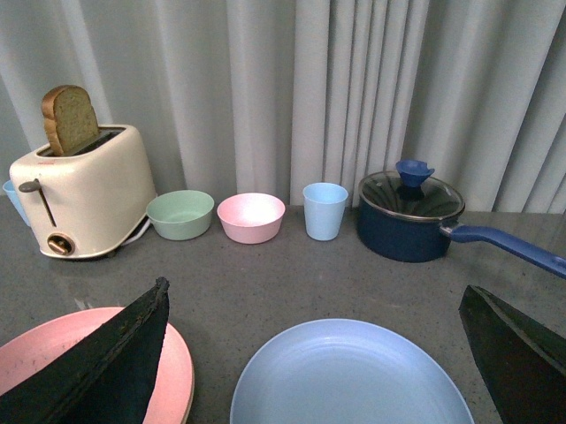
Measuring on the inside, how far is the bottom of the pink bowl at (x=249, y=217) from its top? 40 millimetres
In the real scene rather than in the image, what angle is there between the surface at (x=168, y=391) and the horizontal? 13°
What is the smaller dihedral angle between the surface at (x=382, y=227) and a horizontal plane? 88°
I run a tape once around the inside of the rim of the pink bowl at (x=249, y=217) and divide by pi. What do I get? 111 millimetres
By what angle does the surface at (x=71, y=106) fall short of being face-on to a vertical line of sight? 87°
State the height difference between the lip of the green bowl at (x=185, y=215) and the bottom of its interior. 36 millimetres
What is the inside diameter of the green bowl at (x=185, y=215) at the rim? 113 millimetres
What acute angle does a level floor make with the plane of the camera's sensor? 59°
